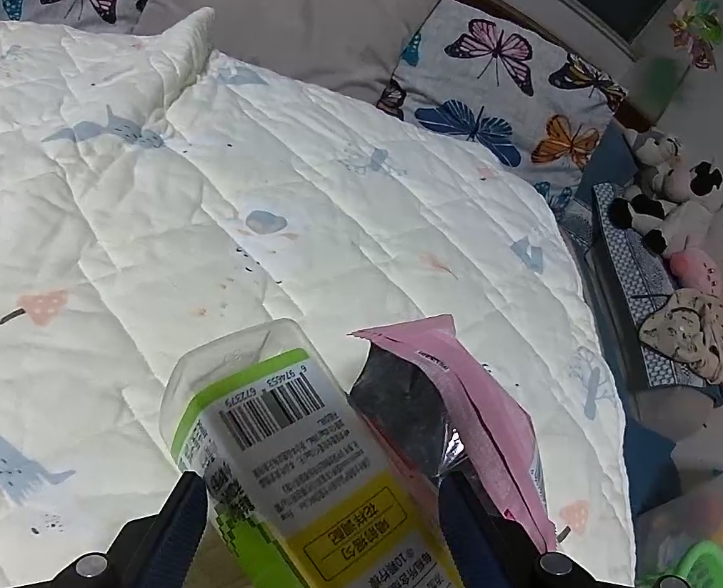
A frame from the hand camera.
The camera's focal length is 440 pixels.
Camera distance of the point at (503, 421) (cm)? roughly 12.6 cm
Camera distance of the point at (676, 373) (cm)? roughly 75.8 cm
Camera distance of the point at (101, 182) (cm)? roughly 20.7 cm
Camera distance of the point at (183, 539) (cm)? roughly 8.2 cm
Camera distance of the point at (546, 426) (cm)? roughly 24.5 cm
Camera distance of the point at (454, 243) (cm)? roughly 31.5 cm
